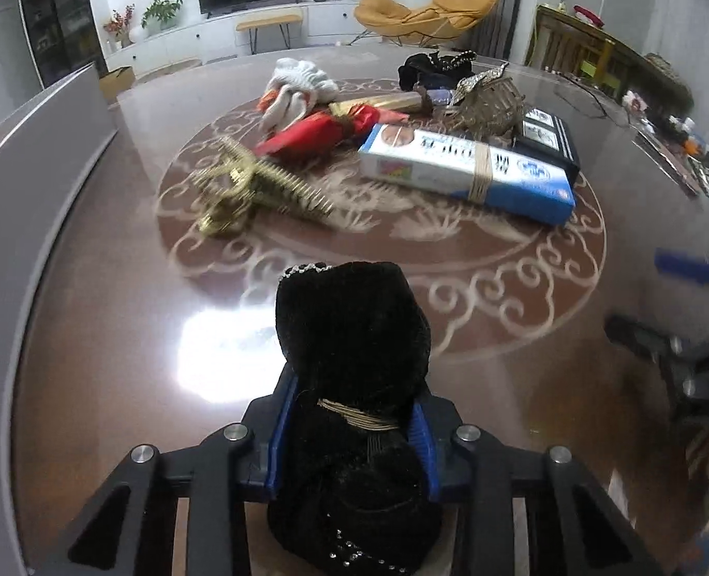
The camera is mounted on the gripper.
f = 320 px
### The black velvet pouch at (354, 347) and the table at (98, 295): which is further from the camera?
I'd go with the table.

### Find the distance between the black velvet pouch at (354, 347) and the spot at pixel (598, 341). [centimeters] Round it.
13 cm or so.

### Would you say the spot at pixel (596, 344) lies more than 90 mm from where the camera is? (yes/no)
yes

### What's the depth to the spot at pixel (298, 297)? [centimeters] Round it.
It's roughly 10 cm from the lens.

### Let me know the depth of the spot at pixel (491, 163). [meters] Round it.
About 0.17 m from the camera.

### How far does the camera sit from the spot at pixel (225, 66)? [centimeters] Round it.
Estimated at 36 cm.

